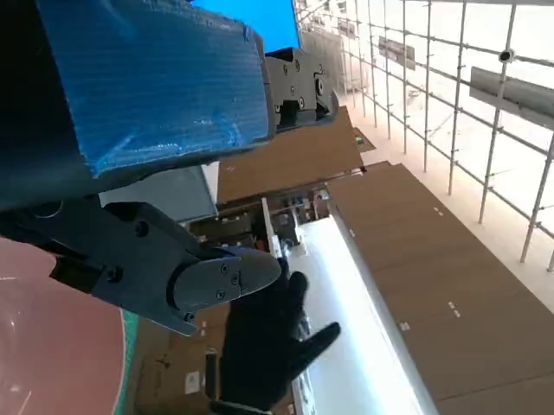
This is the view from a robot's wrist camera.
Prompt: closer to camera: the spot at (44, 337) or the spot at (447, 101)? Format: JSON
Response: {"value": "spot at (44, 337)"}

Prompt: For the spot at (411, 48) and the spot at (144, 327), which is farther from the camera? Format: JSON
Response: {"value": "spot at (411, 48)"}

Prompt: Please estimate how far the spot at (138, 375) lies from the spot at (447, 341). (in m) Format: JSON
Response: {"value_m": 1.80}

